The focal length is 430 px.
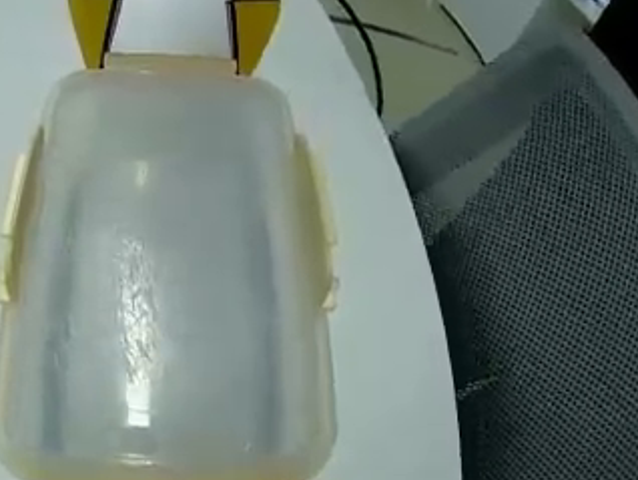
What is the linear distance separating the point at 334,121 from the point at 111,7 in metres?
0.178

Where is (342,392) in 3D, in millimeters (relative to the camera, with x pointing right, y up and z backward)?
(14, -75, -207)

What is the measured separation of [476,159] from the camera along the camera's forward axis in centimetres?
28.8

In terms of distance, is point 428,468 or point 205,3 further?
point 205,3

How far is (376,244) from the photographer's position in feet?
0.856

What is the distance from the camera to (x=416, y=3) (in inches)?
100.86

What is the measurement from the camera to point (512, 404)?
245 mm

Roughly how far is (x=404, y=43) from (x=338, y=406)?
2322 millimetres

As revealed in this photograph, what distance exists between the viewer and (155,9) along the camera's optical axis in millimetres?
314

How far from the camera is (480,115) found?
279 mm

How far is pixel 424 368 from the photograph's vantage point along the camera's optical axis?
0.762 ft

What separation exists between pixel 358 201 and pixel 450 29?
2811 millimetres

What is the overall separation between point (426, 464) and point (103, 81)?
10.22 inches

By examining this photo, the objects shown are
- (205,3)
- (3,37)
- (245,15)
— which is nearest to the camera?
(245,15)

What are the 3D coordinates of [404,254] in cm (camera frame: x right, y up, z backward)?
(5.4, -0.8, -26.6)

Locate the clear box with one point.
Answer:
[159,302]

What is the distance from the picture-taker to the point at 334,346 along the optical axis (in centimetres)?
21.8

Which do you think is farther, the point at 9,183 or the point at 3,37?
the point at 3,37
